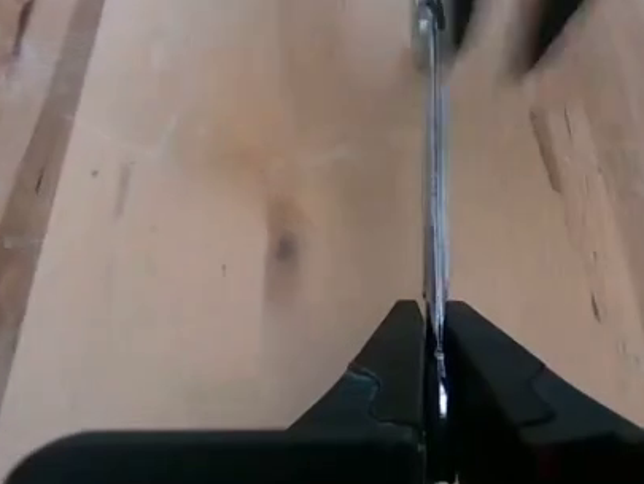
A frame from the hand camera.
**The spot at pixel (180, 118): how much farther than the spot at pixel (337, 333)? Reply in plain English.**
The depth of the spot at pixel (180, 118) exceeds that of the spot at pixel (337, 333) by 0.02 metres.

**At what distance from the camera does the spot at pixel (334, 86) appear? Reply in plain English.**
As far as I can tell, the spot at pixel (334, 86) is 0.14 metres from the camera.

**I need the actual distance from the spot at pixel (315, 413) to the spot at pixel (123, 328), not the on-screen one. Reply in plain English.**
Measured in 3D, the distance from the spot at pixel (315, 413) to the spot at pixel (123, 328) is 0.06 metres.

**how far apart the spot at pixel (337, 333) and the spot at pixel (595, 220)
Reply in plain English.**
The spot at pixel (337, 333) and the spot at pixel (595, 220) sit about 0.07 metres from each other.

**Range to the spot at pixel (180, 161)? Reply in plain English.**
From the lens, the spot at pixel (180, 161) is about 0.12 metres away.

